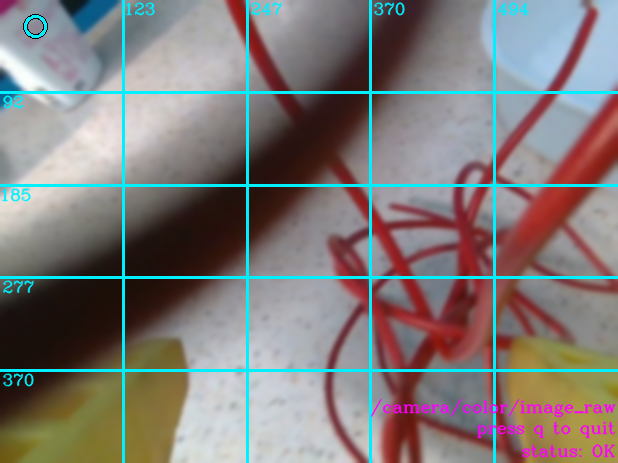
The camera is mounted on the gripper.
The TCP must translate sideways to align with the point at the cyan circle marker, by 0.23 metres to the left.
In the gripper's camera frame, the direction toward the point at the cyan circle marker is up.
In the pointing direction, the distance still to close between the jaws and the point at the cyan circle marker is 0.29 metres.
